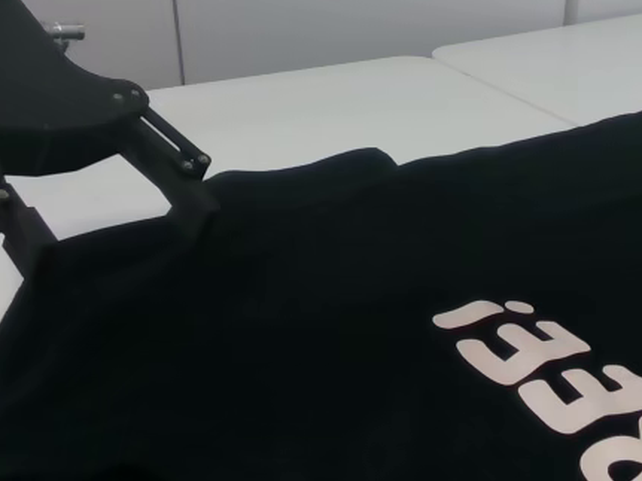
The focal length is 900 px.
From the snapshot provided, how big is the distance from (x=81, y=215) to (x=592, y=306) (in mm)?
306

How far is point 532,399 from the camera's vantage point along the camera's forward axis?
37.0 centimetres

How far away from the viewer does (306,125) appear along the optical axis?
690mm

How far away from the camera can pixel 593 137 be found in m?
0.63

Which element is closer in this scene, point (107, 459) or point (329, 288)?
point (107, 459)

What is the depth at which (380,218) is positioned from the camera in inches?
20.65

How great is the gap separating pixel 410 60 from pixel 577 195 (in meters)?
0.34

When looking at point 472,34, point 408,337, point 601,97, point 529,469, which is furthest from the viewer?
point 472,34

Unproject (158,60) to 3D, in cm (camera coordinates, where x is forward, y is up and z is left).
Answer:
(87.0, 17.4, 15.6)

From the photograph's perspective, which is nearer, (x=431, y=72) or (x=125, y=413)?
(x=125, y=413)

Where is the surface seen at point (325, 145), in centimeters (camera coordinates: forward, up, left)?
(64.8, 6.9, -0.3)

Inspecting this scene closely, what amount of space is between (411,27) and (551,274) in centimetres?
49.9

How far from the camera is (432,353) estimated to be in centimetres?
40.4

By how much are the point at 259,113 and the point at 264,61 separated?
0.19 metres

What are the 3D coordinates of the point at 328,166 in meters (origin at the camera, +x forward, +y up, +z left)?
(0.589, 0.049, -0.005)

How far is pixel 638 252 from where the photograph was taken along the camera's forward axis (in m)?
0.48

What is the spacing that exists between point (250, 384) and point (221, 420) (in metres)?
0.03

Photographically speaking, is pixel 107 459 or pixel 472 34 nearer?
pixel 107 459

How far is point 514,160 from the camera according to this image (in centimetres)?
59.6

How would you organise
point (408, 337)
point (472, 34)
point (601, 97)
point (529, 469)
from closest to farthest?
point (529, 469) → point (408, 337) → point (601, 97) → point (472, 34)

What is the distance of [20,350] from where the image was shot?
1.363 feet

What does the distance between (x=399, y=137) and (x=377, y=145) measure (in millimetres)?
24

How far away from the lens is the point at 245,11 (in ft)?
2.83
